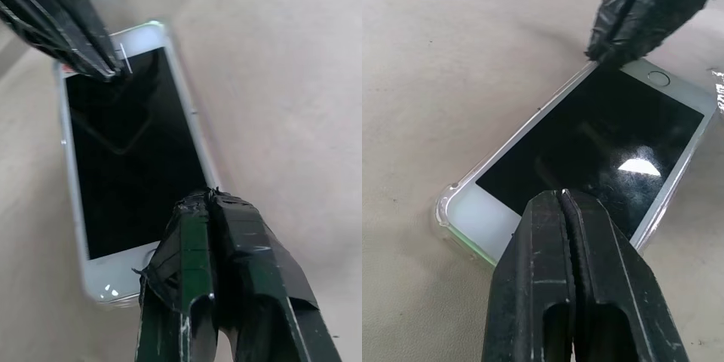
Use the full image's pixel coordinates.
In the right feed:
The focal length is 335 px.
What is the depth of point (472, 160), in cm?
11.6
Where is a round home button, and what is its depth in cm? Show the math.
Location: (657, 77)
Endpoints: (647, 74), (669, 82)
Apparent size = sqrt((669 - 647)^2 + (82 - 74)^2) = 23 px
Actual size: about 1.2 cm
Depth = focal length * actual size / apparent size = 335 * 1.2 / 23 = 17.5 cm
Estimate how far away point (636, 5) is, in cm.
13.2
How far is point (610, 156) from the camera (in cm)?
12.5
